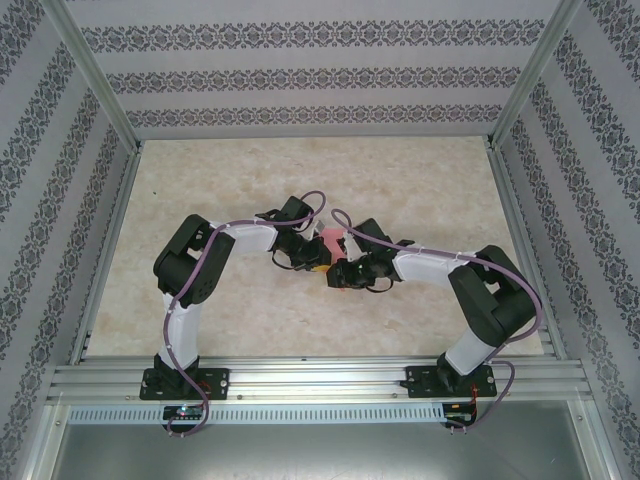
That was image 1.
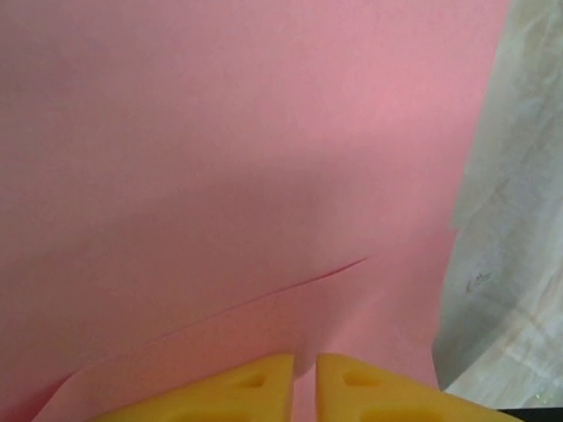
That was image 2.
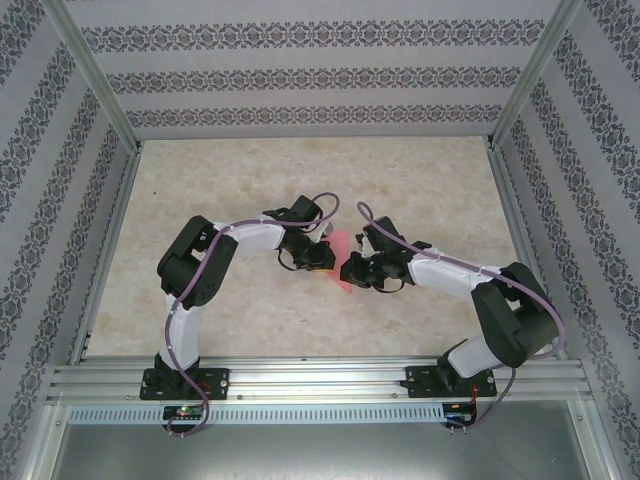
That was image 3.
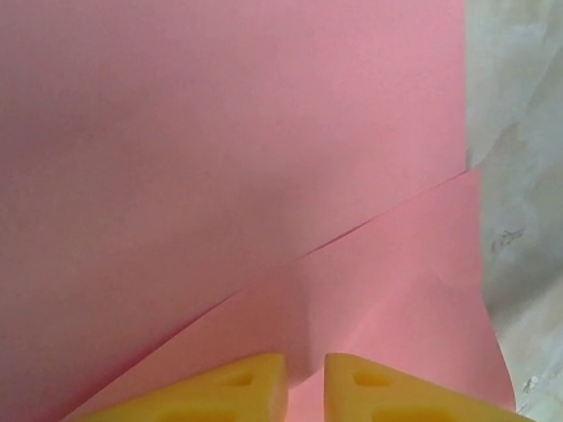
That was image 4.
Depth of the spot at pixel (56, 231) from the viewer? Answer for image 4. Approximately 0.062 meters.
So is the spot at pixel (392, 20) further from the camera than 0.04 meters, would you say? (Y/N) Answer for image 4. Y
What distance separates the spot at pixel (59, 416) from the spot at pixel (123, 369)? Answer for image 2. It comes to 0.009 meters.
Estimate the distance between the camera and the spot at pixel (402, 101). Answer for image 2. The depth is 0.085 meters.
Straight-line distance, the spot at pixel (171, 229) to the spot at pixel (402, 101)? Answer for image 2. Just about 0.045 meters.
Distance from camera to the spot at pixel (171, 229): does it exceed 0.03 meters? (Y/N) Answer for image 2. Y
